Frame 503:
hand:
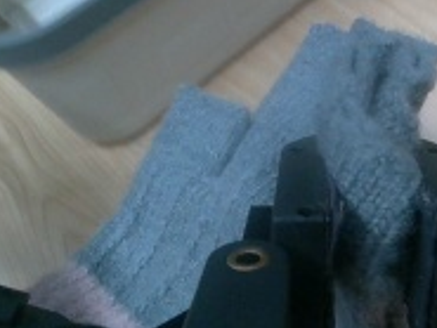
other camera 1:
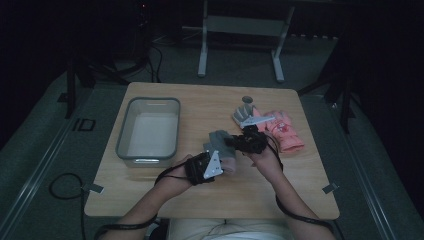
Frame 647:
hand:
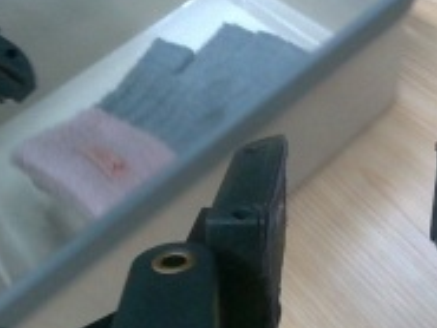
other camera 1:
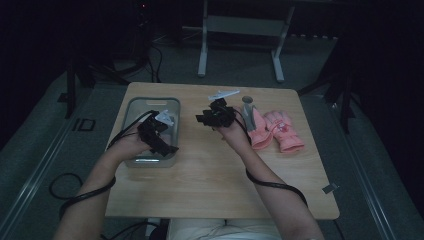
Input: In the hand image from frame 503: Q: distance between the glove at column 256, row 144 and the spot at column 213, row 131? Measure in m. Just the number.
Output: 0.020
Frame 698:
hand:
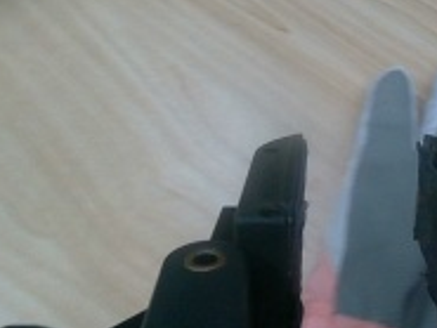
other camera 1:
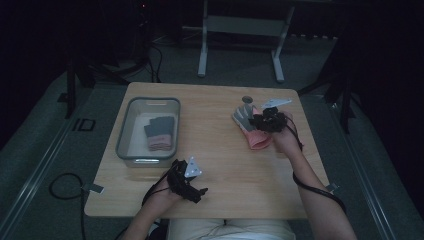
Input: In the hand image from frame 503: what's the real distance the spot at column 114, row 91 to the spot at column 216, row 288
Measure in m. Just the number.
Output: 0.213
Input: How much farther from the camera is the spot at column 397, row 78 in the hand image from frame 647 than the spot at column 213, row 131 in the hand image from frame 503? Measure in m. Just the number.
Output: 0.109
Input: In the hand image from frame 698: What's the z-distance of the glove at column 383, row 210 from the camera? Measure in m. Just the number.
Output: 0.176
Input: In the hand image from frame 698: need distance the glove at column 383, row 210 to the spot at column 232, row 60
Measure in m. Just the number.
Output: 0.124
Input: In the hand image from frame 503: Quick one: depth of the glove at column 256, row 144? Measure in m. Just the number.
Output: 0.141
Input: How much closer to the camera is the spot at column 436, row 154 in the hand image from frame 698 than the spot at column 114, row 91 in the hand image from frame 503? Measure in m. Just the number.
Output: 0.173
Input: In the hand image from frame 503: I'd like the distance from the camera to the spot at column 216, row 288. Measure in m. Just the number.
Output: 0.067
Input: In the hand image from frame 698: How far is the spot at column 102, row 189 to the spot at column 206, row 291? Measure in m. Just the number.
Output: 0.173
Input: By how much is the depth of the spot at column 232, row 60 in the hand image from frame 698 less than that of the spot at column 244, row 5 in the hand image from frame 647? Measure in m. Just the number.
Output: 0.096
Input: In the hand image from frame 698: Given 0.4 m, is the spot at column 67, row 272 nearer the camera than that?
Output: yes
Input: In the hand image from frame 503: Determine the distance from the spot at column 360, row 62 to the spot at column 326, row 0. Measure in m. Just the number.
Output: 0.207
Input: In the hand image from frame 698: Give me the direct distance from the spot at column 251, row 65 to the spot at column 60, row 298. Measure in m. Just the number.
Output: 0.137
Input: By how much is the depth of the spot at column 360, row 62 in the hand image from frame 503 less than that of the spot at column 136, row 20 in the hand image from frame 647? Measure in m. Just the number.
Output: 0.241
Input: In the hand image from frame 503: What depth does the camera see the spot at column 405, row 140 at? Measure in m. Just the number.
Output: 0.098
